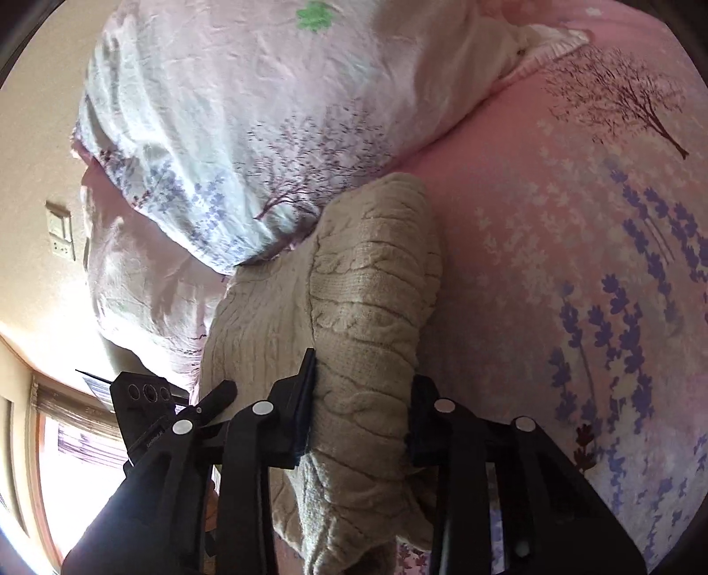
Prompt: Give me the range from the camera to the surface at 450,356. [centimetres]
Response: 12.8 cm

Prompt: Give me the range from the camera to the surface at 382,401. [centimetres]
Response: 8.5 cm

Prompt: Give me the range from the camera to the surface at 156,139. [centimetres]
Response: 17.8 cm

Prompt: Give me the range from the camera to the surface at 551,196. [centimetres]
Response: 10.3 cm

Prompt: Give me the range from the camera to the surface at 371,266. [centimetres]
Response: 11.1 cm

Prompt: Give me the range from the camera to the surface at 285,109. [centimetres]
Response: 14.8 cm

